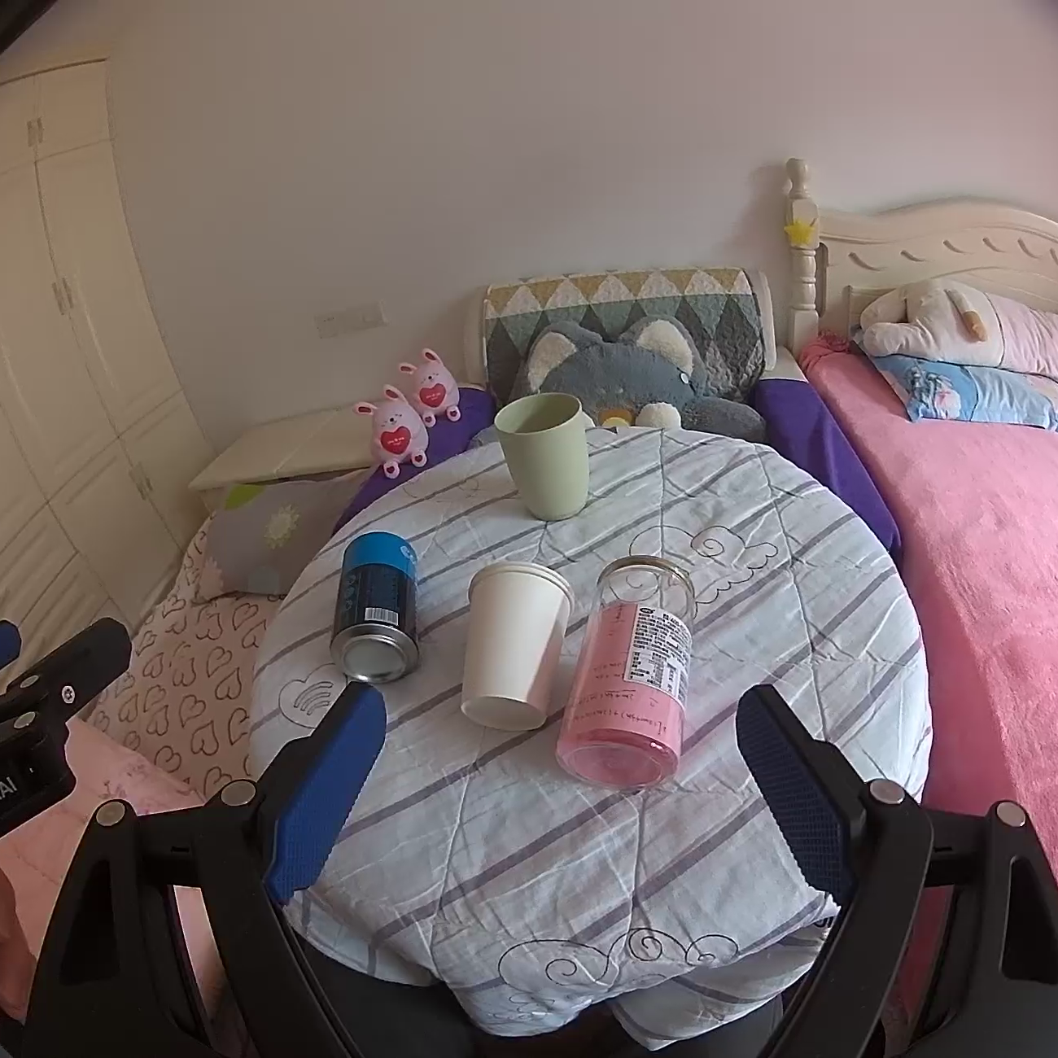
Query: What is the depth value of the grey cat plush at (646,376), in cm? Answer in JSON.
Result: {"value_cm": 100.4}
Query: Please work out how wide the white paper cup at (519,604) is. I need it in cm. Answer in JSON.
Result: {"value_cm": 5.8}
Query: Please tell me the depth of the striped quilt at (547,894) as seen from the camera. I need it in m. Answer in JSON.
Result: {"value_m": 0.228}
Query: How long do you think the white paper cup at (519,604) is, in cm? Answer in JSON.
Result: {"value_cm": 11.0}
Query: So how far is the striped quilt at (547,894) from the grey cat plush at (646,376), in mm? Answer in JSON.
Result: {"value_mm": 981}
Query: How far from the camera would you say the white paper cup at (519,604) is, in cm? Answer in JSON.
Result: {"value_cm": 31.8}
